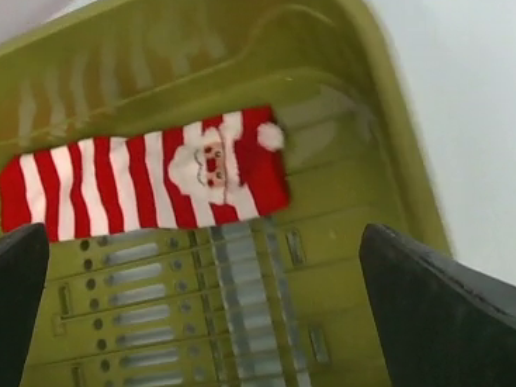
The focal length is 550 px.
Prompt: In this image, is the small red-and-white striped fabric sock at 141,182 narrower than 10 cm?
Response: Yes.

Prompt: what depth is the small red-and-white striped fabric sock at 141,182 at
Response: 38.5 cm.

